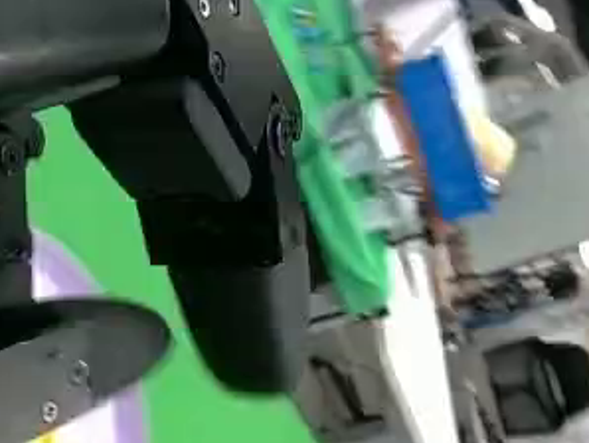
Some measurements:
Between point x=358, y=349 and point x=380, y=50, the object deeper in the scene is point x=358, y=349.
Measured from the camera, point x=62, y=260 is 0.42 m away.
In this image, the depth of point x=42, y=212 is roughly 0.46 m.
